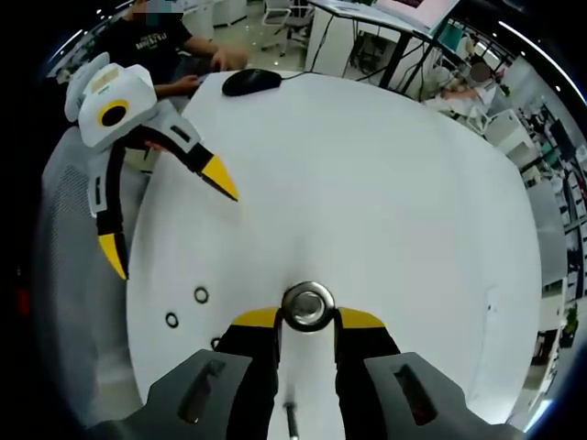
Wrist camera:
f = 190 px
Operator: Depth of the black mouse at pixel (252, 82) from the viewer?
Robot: I'd estimate 272 mm.
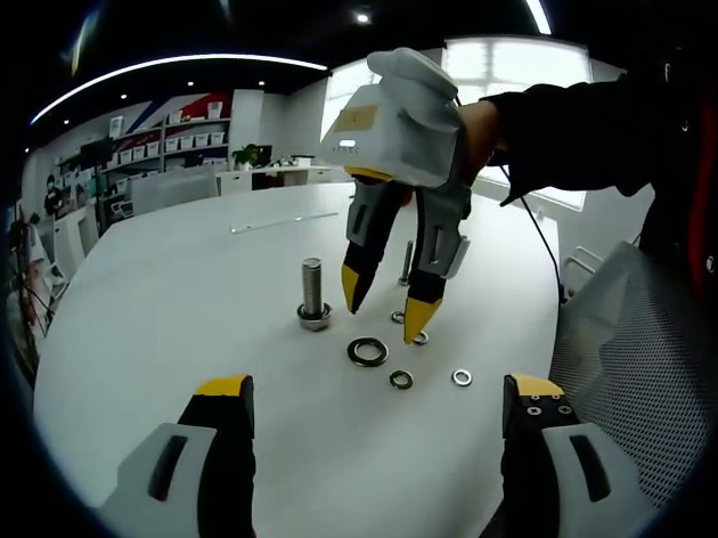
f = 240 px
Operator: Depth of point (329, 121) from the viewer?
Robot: I'd estimate 3716 mm.
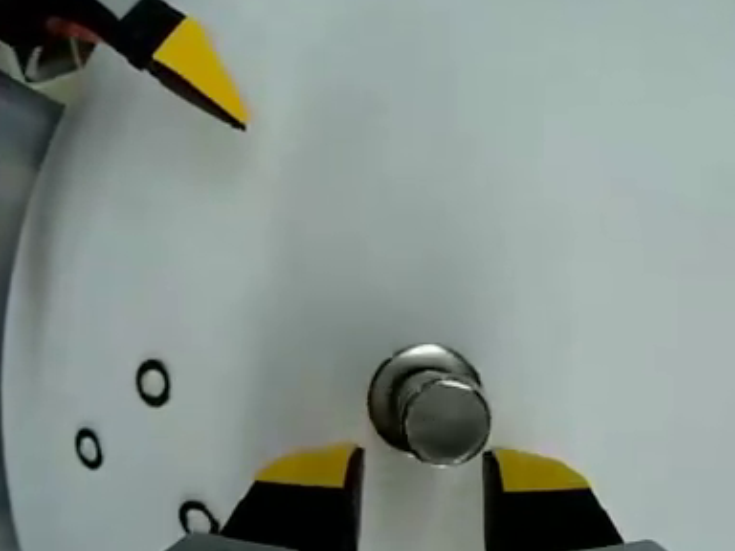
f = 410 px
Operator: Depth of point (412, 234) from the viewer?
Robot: I'd estimate 153 mm.
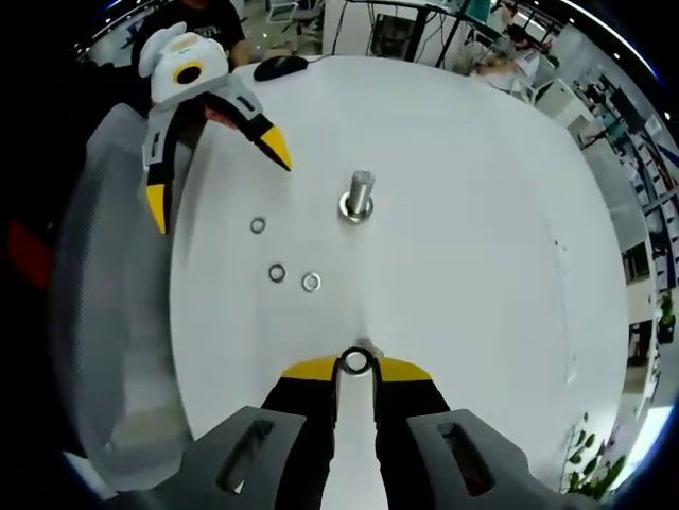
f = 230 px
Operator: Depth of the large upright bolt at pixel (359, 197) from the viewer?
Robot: I'd estimate 200 mm.
